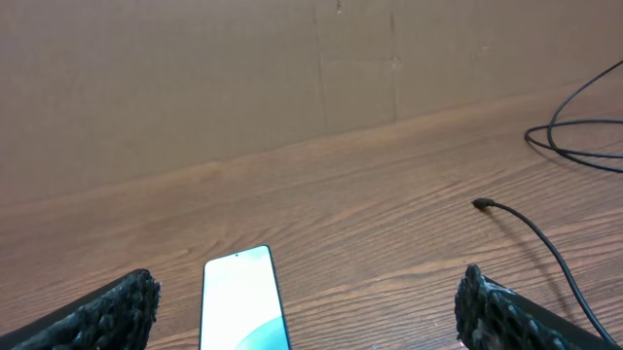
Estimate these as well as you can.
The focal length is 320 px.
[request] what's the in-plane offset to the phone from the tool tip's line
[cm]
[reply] left by 6.1 cm; down by 16.7 cm
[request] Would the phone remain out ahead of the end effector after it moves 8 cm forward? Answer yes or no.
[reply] yes
